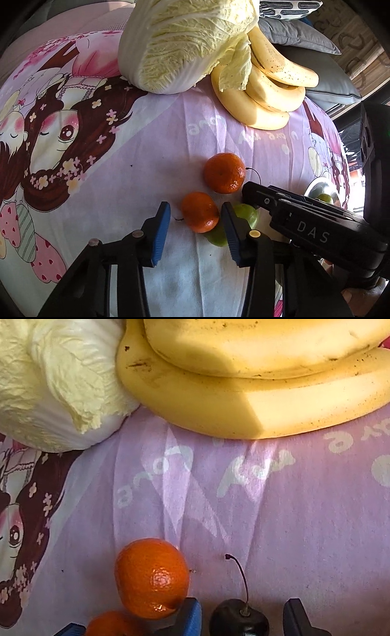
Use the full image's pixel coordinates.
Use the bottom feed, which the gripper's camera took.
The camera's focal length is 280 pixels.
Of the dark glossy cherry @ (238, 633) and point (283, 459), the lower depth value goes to the dark glossy cherry @ (238, 633).
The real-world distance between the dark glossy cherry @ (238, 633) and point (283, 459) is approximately 90mm.
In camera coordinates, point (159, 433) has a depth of 178mm.
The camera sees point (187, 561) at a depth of 142mm.
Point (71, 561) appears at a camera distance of 178mm.
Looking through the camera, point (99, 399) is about 112mm away.
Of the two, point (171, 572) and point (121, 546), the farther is point (121, 546).
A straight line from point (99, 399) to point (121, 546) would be 89mm long.
